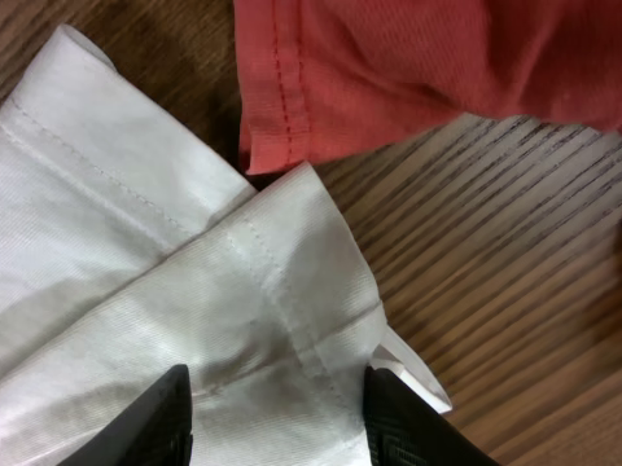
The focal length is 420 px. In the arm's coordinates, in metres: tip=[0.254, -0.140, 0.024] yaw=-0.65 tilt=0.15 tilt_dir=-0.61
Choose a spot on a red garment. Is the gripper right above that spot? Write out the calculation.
Red garment: pixel (460, 65)
Where the gripper would land: (277, 333)
Gap right in the image ≈ 0.032 m
Gap up in the image ≈ 0.067 m
Image right, in the arm's axes = (cos(yaw), sin(yaw)) = (cos(-0.65), sin(-0.65)) = (0.796, -0.605)
Image up, in the arm's axes = (-sin(yaw), cos(yaw)) = (0.605, 0.796)
Move = gap right × image right + gap up × image up = 0.032 × (0.796, -0.605) + 0.067 × (0.605, 0.796) = (0.066, 0.034) m
New position = tip + move = (0.254, -0.140) + (0.066, 0.034) = (0.320, -0.106) m
Length of the move = √(0.066² + 0.034²) = 0.074 m
Lined up (within 0.02 m)? 0.074 ≥ 0.02, so no
